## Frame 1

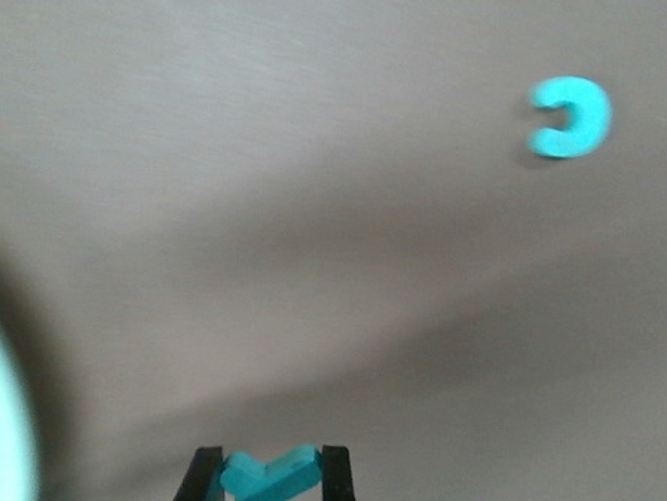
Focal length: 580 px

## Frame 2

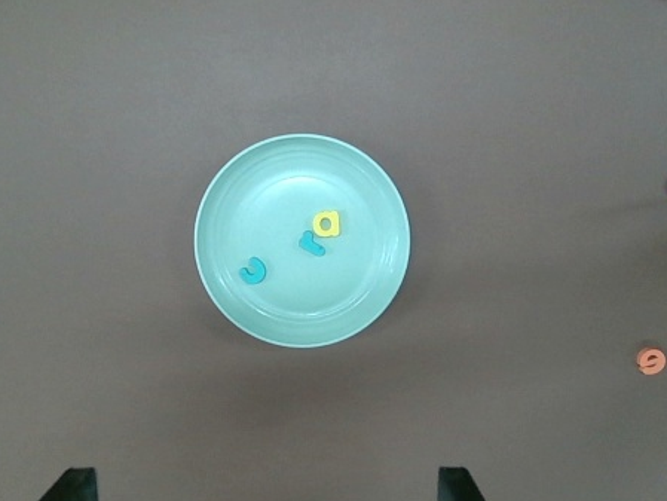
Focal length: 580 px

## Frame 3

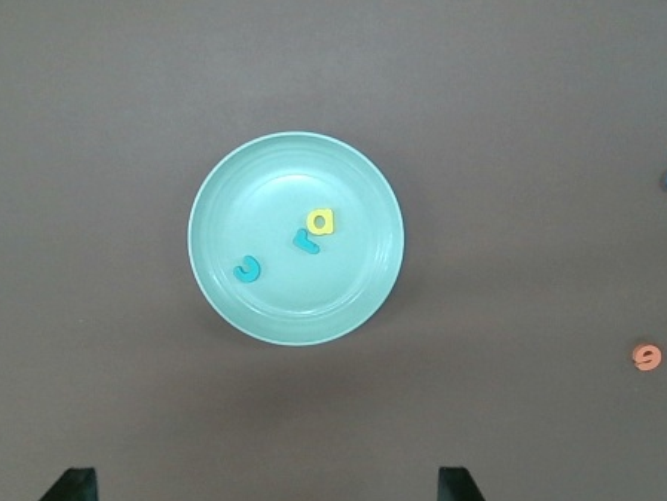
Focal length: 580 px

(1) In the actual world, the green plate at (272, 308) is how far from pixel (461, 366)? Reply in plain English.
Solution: Roughly 19.7 cm.
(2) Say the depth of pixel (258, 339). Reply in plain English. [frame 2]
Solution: Roughly 56.1 cm from the viewpoint.
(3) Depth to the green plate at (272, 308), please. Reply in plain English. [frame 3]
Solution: It's 54.9 cm away.
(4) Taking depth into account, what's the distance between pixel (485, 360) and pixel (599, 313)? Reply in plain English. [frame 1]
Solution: It's about 4.2 cm.
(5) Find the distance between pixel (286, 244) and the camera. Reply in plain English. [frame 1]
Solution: Estimated at 19.2 cm.
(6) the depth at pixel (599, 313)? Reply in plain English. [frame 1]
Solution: I'd estimate 20.1 cm.
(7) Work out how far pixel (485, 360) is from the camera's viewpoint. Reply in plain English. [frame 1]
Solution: About 20.3 cm from the camera.
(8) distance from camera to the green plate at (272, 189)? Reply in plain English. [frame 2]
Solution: Approximately 53.6 cm.
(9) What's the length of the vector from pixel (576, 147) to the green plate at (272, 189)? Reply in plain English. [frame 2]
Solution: Somewhere around 29.0 cm.
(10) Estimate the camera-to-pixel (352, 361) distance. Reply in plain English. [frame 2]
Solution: Somewhere near 56.9 cm.
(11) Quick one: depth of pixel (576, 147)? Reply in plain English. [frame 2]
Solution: 55.5 cm.
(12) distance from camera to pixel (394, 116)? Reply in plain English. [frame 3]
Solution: Somewhere near 54.0 cm.
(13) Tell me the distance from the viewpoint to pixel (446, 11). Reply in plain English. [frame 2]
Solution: That's 53.1 cm.
